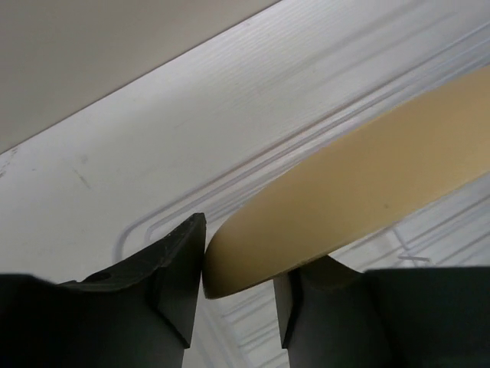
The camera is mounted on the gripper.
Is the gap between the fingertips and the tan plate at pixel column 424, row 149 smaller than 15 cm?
yep
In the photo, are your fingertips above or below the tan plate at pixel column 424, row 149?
below
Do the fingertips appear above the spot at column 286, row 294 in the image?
yep
